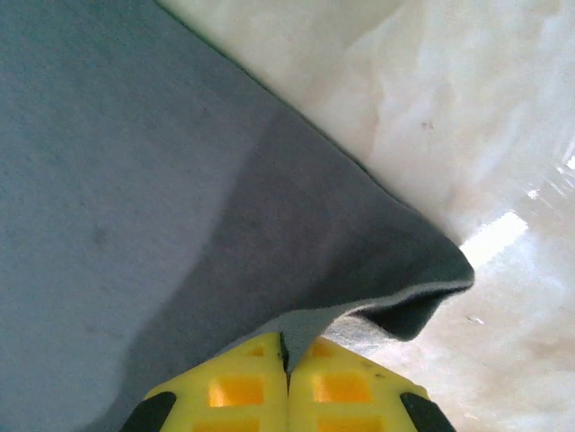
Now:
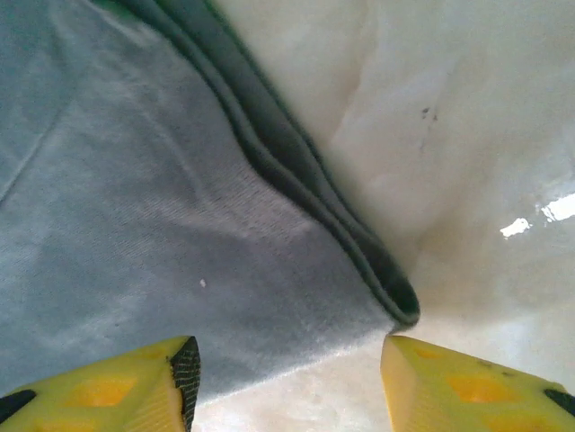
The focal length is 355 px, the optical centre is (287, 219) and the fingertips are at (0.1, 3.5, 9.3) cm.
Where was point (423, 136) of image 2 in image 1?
[427, 139]
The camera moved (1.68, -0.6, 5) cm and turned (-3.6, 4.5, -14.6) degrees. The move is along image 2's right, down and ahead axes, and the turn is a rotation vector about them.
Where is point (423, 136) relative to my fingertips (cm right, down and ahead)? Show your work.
Same point in image 1: (427, 139)
Lens distortion: small
Corrected for the turn = (427, 139) rotated by (3.6, -4.5, 14.6) degrees = (415, 152)
Parallax in y = 152 − 136 = 16 px
Pixels from centre = 152 − 219 = -67 px
Depth = (focal length × move down − pixels from centre × move ahead) / parallax = (355 × (-0.6) − (-67) × 5) / 16 = (-213 − (-335)) / 16 = 122 / 16 = 7.6 cm
Right of the camera = (x − centre x) × depth / focal length = (423 − 287) × 7.6 / 355 = 2.9 cm
Down from the camera = (y − centre y) × depth / focal length = (136 − 219) × 7.6 / 355 = -1.8 cm
From the fingertips = (right, down, depth) − fingertips = (2.9, -1.8, 7.6) − (0.1, 3.5, 9.3) = (2.8, -5.3, -1.7) cm
Between the fingers? no
